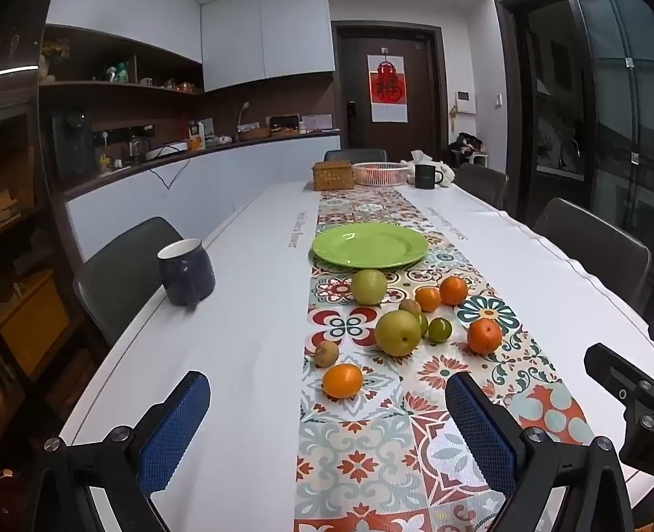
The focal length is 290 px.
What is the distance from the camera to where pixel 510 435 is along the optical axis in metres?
0.058

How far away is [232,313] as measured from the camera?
0.392 metres

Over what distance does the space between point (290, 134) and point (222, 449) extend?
2.204 metres

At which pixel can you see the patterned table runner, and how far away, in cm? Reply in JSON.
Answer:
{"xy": [368, 447], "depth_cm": 19.8}

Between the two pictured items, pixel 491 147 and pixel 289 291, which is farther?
pixel 491 147

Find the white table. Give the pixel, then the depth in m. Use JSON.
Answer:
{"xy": [238, 349], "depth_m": 0.322}

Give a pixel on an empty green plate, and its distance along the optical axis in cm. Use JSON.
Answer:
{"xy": [370, 245], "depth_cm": 55.5}

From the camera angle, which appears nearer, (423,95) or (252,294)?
(252,294)

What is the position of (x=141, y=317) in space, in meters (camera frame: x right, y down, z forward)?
(-0.307, 0.077, 0.395)

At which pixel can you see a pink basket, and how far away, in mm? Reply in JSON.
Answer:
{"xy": [380, 172], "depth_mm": 1110}

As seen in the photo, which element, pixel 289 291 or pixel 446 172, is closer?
pixel 289 291

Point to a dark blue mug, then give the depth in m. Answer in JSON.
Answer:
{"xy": [187, 271], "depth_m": 0.378}

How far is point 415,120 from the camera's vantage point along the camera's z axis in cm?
232.2

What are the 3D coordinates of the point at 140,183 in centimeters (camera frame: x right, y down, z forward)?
(-81.3, -38.3, 102.7)

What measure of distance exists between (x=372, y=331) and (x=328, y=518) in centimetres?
22.1

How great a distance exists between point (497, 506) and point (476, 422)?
0.158 m

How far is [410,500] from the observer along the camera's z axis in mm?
150

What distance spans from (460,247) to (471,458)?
0.448 metres

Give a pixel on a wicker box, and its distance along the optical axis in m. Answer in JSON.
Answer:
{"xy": [332, 174], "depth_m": 1.085}

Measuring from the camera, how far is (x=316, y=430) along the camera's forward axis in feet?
0.713

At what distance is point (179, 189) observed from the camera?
135.8 centimetres

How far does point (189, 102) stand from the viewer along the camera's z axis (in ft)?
6.565

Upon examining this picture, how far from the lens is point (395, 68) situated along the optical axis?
2.110 meters
